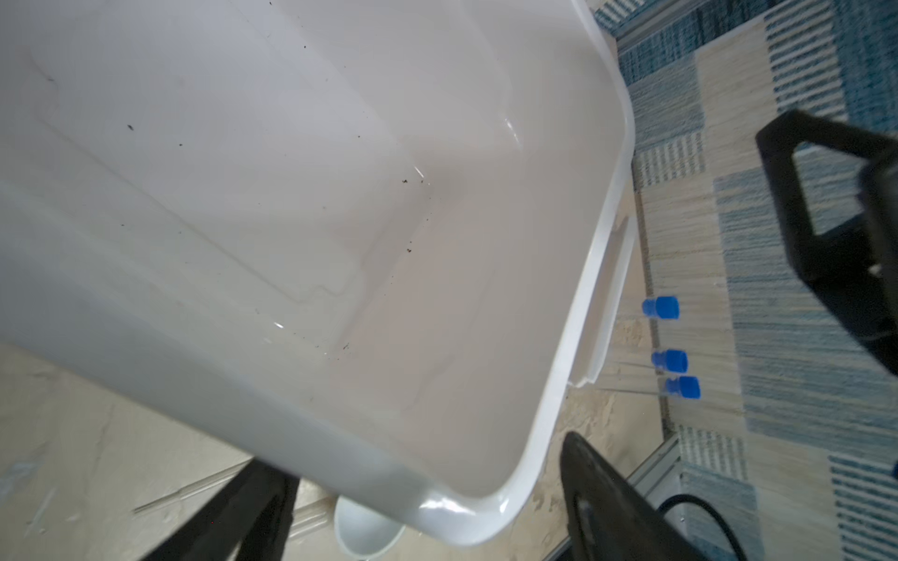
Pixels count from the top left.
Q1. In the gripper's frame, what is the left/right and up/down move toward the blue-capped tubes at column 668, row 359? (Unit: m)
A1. 0.180m to the right; 0.073m down

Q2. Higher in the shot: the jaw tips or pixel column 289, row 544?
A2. the jaw tips

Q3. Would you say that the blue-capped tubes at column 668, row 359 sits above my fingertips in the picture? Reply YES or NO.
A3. YES

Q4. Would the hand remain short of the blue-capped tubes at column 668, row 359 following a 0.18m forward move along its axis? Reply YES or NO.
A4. NO

